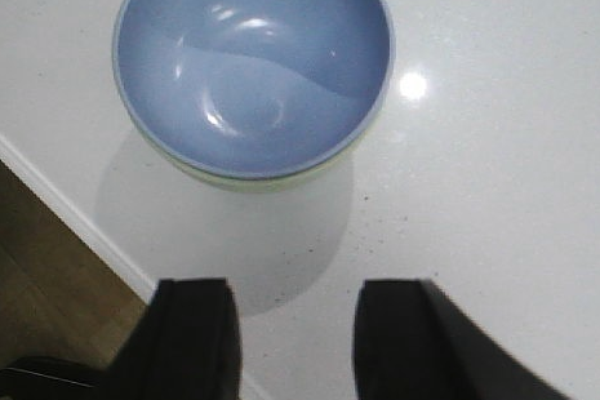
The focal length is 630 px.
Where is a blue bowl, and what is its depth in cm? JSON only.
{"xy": [252, 41], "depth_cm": 35.9}
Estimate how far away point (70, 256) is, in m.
1.088
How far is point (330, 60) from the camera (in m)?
0.346
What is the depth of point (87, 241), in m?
0.340
